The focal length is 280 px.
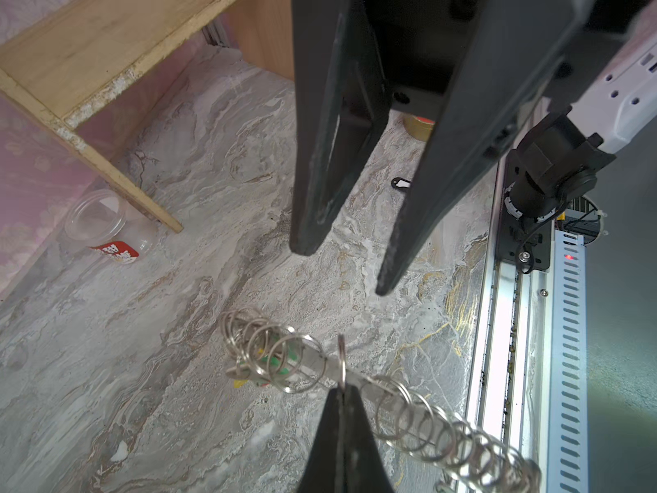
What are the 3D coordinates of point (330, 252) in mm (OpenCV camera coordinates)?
(5, 8, 433)

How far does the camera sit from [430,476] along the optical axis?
308 millimetres

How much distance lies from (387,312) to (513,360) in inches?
6.57

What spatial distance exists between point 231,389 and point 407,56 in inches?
15.60

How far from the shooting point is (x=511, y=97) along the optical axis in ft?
0.19

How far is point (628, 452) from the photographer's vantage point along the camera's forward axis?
288 millimetres

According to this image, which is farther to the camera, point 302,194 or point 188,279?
point 188,279

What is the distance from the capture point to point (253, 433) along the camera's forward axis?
1.152ft

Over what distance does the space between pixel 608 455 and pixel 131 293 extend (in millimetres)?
653

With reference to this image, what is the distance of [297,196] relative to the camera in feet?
0.29

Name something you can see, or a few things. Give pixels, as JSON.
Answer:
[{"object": "keyring", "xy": [342, 358]}]

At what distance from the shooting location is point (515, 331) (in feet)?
1.17

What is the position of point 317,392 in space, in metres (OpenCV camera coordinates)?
(-0.013, 0.173, 0.358)

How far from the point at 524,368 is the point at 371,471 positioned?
375 mm

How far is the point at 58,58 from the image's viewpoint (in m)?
0.34

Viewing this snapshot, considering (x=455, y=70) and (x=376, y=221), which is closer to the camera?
(x=455, y=70)

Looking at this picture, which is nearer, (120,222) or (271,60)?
(120,222)

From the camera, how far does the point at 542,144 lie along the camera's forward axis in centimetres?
31.2
